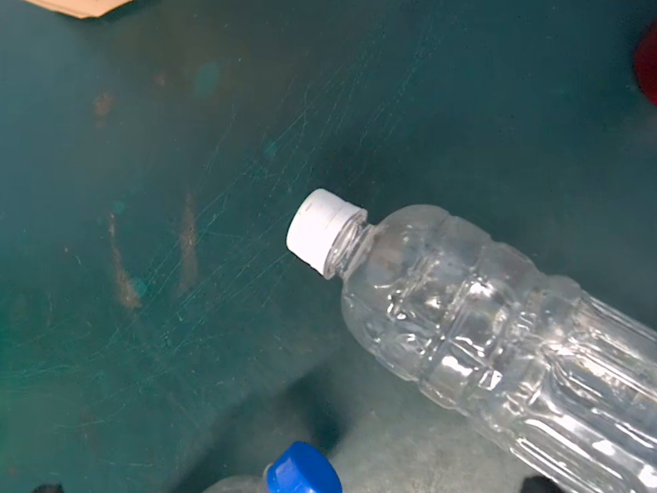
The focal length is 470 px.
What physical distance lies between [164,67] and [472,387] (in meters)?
0.220

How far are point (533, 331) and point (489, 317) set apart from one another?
0.014 m

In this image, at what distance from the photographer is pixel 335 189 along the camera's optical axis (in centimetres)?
23.7

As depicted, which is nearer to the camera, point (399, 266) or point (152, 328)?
point (399, 266)

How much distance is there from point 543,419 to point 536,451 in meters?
0.014

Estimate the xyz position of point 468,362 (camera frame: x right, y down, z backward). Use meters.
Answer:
(0.047, 0.037, -0.168)

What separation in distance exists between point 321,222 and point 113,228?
141mm

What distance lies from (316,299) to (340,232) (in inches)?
2.20

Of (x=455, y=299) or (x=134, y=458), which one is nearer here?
(x=455, y=299)

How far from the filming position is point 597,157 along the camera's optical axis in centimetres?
21.4

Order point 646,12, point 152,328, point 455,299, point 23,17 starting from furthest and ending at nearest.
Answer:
point 23,17 > point 152,328 > point 646,12 > point 455,299

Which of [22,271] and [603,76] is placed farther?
[22,271]

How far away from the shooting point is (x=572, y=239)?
0.708ft

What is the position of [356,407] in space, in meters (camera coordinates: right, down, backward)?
(0.012, 0.074, -0.232)

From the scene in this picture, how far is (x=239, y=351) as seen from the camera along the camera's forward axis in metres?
0.245

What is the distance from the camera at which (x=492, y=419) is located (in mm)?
171

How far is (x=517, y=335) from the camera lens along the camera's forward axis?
0.165 meters

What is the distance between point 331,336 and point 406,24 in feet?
0.483

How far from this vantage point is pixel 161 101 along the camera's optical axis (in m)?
0.257

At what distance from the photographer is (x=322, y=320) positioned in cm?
23.7

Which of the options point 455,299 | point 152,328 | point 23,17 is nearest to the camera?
point 455,299

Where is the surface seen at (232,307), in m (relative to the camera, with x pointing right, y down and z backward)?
(-0.053, 0.030, -0.246)

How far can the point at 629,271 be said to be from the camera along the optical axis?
0.211 m
